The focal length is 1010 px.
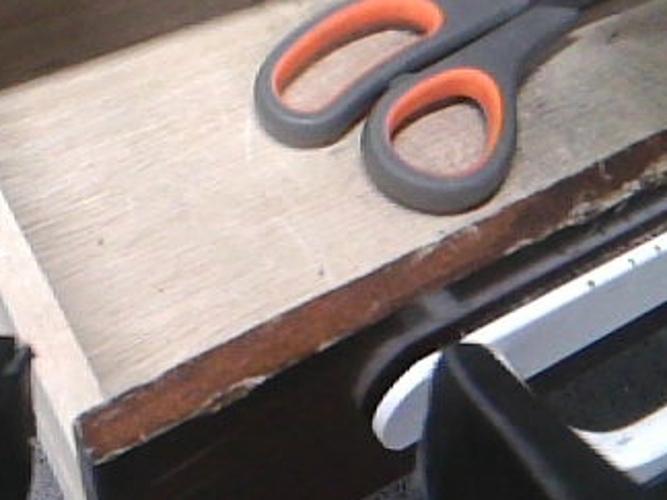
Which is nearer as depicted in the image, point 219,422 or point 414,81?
point 219,422

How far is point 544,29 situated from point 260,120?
3.77 inches

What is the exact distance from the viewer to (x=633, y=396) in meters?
0.384

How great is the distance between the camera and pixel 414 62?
12.00 inches

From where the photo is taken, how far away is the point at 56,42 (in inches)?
12.20

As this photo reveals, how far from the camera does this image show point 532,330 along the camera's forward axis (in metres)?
0.206

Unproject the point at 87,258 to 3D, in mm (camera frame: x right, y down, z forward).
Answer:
(-64, 2, 262)

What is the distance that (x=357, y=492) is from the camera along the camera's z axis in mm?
227

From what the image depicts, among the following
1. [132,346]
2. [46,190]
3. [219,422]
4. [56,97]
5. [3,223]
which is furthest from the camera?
[56,97]

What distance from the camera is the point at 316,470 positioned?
0.675 feet

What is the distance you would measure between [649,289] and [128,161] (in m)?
0.140

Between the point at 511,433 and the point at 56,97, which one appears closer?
the point at 511,433

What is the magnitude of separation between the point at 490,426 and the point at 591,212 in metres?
0.106

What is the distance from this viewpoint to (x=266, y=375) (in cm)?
16.7

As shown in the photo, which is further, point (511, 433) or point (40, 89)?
point (40, 89)

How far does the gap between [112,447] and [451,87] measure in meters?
0.179

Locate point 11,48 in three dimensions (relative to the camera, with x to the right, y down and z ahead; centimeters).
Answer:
(-10.1, -6.3, 30.6)

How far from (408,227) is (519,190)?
0.035 meters

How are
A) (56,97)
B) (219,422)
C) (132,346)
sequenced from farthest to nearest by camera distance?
(56,97), (132,346), (219,422)

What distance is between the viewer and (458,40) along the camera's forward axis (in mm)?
312

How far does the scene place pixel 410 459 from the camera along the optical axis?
23.4cm

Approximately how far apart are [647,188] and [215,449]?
0.313 ft

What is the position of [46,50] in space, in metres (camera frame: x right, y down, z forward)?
(-0.090, -0.062, 0.307)
